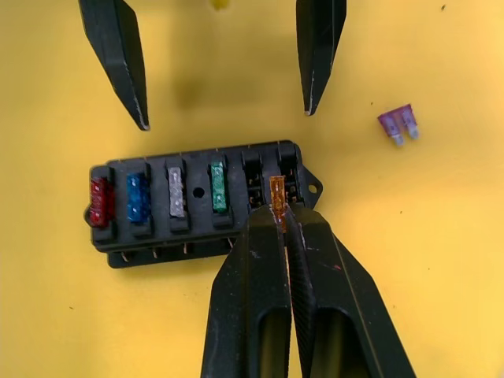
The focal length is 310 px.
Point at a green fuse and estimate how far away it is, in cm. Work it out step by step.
Pixel: (219, 201)
Edges: (216, 162), (220, 213)
Span in the image = sqrt((220 - 216)^2 + (213 - 162)^2) = 51 px
Real span ≈ 2.0 cm
Depth = focal length * real span / span in the image = 310 * 2.0 / 51 = 12.2 cm
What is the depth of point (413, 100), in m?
0.168
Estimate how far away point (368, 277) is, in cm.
6.7
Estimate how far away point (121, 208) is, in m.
0.125
